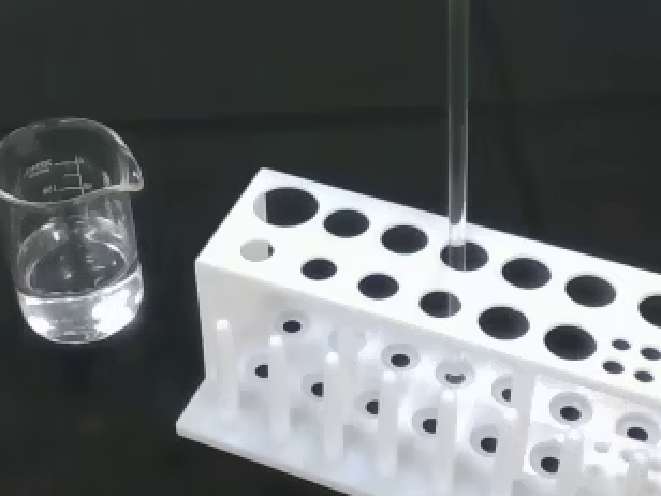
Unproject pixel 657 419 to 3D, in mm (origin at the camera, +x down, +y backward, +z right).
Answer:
(69, -537, 131)

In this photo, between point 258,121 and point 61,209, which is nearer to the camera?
point 61,209

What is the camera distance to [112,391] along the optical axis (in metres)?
0.647

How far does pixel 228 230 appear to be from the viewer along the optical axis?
601 millimetres

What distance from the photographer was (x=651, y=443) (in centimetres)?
54.6

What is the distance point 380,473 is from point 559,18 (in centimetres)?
39.8

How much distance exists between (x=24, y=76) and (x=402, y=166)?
0.256 meters

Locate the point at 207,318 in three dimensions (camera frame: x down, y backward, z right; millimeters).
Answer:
(33, -616, -58)

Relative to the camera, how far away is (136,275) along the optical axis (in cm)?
67.1

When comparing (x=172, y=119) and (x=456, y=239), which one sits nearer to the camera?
(x=456, y=239)

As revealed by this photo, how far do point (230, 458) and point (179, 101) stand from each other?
0.277 m

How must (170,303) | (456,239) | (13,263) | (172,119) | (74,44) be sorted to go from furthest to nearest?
(74,44), (172,119), (170,303), (13,263), (456,239)

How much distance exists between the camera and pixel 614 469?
0.560 metres

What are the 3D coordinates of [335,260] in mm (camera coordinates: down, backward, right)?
(6, -587, 2)

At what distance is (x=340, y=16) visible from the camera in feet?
2.897

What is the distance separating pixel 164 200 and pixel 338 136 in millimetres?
115

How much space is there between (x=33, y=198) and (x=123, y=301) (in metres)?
0.071

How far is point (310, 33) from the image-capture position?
86.9 centimetres

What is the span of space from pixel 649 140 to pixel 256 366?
0.976 ft

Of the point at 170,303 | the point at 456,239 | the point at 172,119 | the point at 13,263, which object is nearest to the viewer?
the point at 456,239

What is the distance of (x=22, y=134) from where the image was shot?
25.26 inches

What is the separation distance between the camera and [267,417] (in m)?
0.622

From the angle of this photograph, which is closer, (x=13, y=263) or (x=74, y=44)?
(x=13, y=263)
